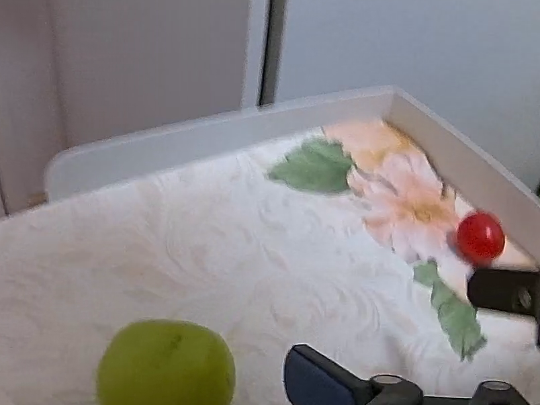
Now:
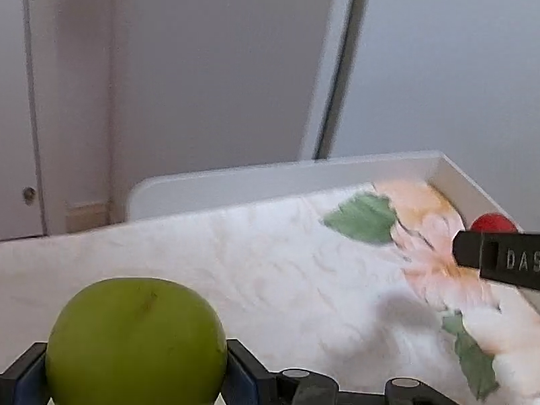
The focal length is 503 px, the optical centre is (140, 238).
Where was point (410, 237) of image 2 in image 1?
[369, 182]
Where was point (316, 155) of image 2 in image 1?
[260, 99]
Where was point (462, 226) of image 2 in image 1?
[427, 164]
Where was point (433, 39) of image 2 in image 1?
out of view
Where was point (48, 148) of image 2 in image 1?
out of view
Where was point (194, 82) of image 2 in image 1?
[130, 48]
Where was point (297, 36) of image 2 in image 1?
out of view
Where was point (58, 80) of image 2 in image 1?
[1, 66]
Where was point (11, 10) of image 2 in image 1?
out of view
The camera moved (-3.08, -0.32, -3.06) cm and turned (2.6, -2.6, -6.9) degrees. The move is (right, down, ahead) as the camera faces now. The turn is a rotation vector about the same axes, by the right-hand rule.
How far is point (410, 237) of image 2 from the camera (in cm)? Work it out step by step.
Same point in image 1: (369, 182)
Lens distortion: too large to triangulate
Depth: about 34.4 cm
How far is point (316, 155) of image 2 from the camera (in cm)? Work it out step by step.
Same point in image 1: (260, 99)
Lens distortion: too large to triangulate
Depth: about 45.8 cm
